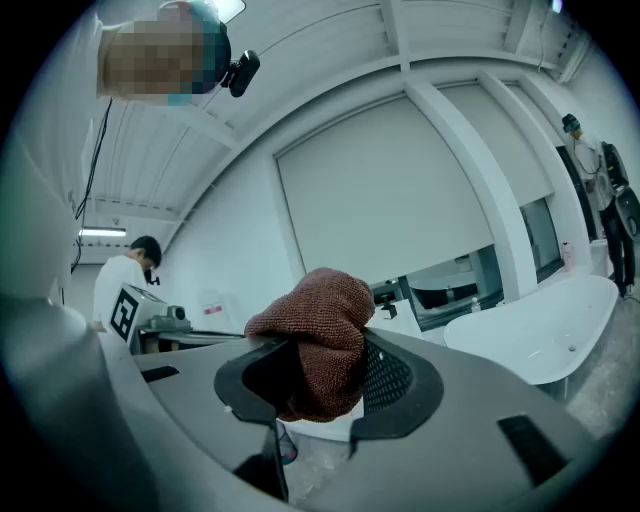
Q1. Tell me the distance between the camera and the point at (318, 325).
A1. 82 millimeters.

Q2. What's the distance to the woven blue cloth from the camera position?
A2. Can't see any woven blue cloth.

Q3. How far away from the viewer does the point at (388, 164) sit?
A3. 1028 millimeters.

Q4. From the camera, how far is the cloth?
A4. 82 millimeters.

